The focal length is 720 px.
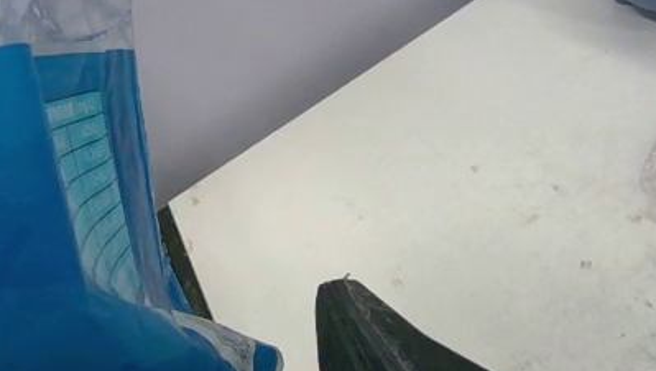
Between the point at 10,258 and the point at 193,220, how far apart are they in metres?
0.646

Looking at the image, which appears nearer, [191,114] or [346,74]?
[191,114]

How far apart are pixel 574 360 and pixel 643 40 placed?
1.010ft

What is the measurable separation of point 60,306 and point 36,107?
0.86 inches

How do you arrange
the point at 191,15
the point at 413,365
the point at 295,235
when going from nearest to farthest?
the point at 413,365
the point at 295,235
the point at 191,15

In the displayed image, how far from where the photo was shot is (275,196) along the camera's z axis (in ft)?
2.226

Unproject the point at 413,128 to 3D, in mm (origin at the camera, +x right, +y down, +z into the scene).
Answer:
(74, -51, 661)

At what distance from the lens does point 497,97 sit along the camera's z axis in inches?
25.34

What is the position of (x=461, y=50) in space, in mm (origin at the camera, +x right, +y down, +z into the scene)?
(126, -131, 721)

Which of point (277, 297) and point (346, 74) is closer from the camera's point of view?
point (277, 297)

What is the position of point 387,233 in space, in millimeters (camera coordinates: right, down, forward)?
(44, 39, 575)

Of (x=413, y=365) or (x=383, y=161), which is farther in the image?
(x=383, y=161)

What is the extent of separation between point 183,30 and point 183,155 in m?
0.140

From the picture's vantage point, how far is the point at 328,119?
0.738m

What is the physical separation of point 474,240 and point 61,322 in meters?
0.475

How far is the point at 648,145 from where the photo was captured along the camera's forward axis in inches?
20.80

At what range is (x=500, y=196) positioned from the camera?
21.77 inches

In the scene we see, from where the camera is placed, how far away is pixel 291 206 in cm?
65.7

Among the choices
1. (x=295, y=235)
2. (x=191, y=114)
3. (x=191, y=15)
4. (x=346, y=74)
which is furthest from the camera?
(x=346, y=74)

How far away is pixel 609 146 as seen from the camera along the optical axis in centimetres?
54.3

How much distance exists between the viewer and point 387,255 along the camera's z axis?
55.6cm

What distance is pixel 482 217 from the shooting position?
54.4cm

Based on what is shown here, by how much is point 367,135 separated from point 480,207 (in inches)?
6.59
